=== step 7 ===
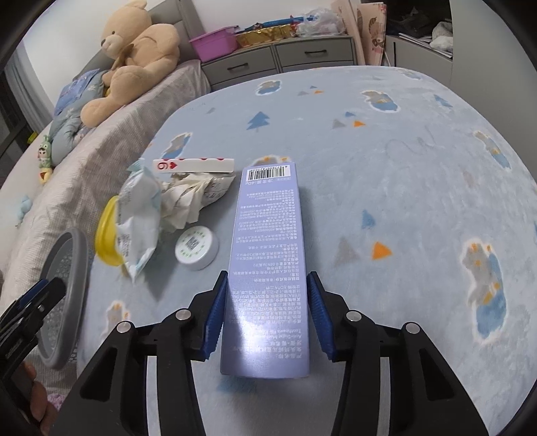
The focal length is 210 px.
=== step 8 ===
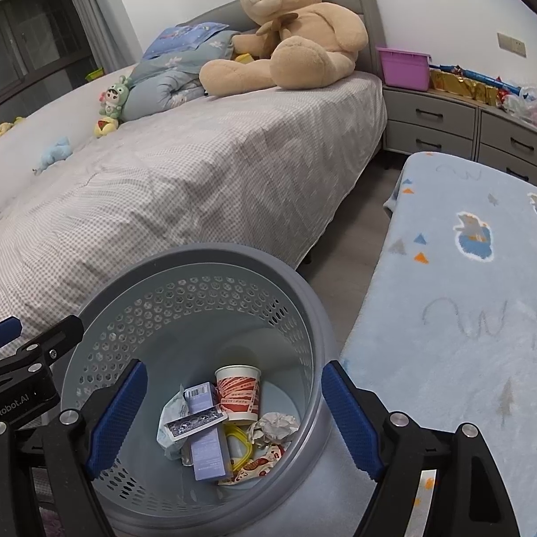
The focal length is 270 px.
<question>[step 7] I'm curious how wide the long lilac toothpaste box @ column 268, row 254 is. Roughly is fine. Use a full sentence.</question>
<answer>The physical width of the long lilac toothpaste box @ column 268, row 254 comes out to 4cm.</answer>
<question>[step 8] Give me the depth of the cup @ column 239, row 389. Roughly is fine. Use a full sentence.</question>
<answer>Judging by eye, the cup @ column 239, row 389 is 37cm from the camera.</answer>
